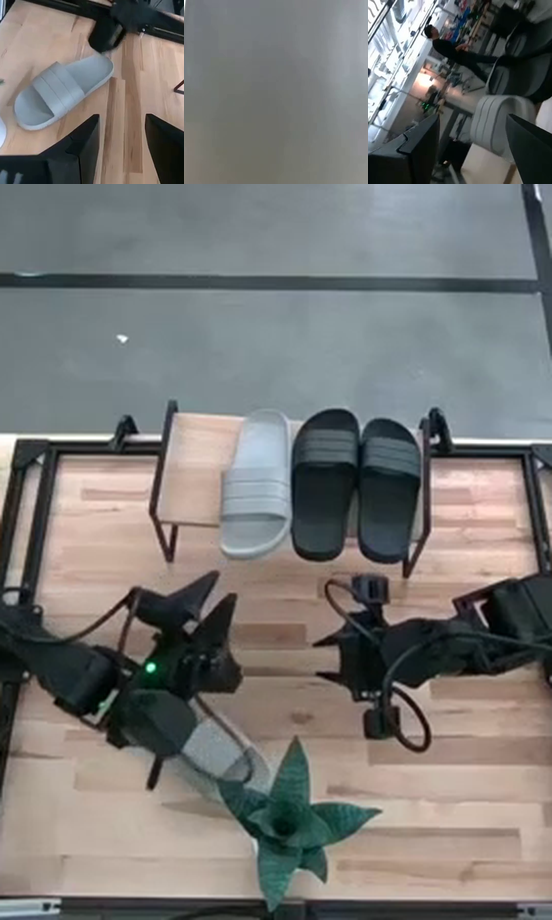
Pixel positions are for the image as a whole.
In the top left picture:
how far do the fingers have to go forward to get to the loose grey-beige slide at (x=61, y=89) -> 0.215 meters
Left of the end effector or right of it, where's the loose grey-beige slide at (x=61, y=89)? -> Left
